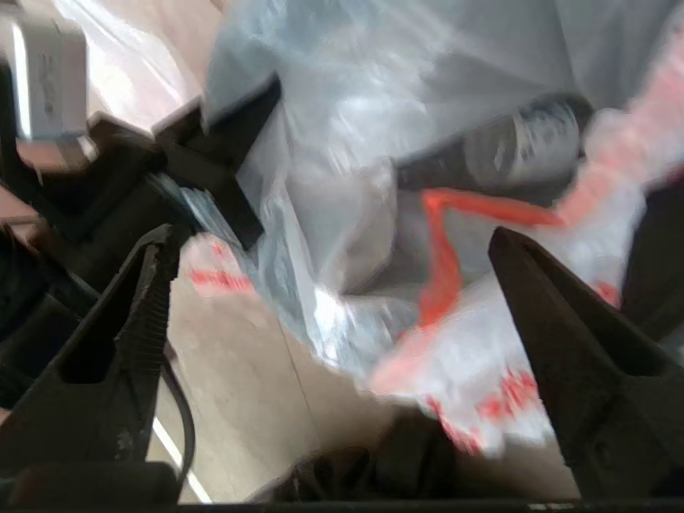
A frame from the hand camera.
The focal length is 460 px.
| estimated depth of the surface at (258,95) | 23.7 cm |
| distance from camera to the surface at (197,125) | 23.8 cm |
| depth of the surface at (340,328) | 24.6 cm |
